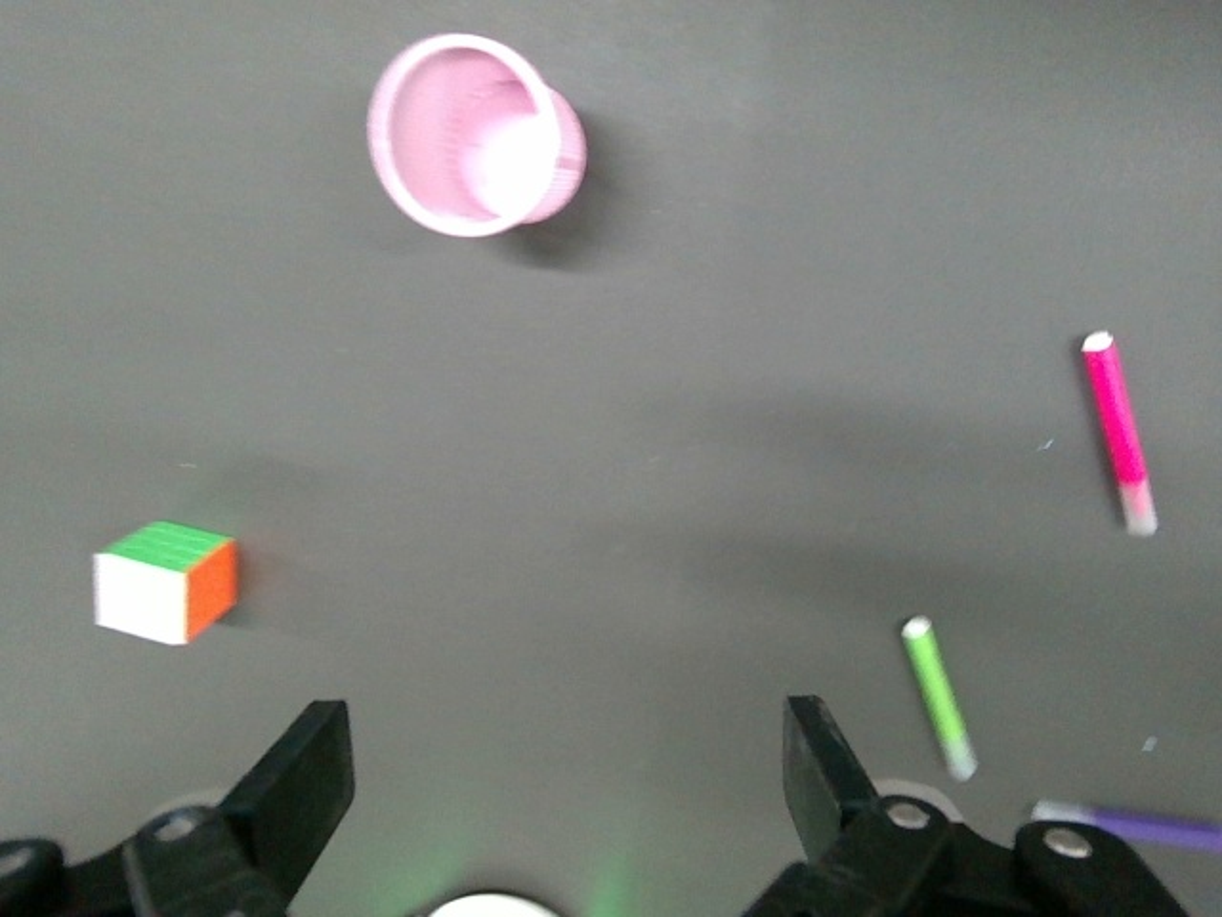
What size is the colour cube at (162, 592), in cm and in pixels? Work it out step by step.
True span ≈ 8.6 cm
Endpoints: (153, 641), (177, 523)
Apparent span = √((177 - 153)² + (641 - 523)²) = 120 px
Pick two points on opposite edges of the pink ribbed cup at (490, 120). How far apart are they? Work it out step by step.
True span ≈ 9.3 cm
Endpoints: (401, 210), (539, 72)
Apparent span = √((539 - 401)² + (210 - 72)²) = 195 px
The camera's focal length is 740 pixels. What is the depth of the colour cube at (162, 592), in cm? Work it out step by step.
Depth = focal length · true span / apparent span = 740 · 8.6 / 120 = 53.0 cm
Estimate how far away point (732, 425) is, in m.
0.478
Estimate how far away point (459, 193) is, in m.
0.438
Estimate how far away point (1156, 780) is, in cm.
52.1
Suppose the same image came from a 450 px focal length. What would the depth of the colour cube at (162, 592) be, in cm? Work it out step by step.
Depth = focal length · true span / apparent span = 450 · 8.6 / 120 = 32.2 cm
